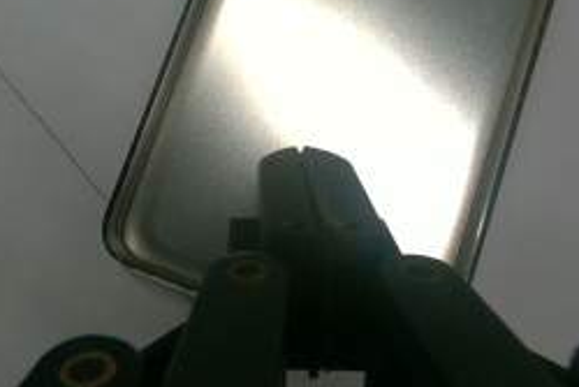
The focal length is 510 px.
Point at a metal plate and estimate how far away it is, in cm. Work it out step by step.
Pixel: (350, 52)
Endpoints: (182, 29), (510, 127)
Span in the image = sqrt((510 - 182)^2 + (127 - 29)^2) = 342 px
Real span: about 8.2 cm
Depth = focal length * real span / span in the image = 510 * 8.2 / 342 = 12.2 cm
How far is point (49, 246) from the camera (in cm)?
12.1
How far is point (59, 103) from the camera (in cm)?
12.7
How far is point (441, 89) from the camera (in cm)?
11.9
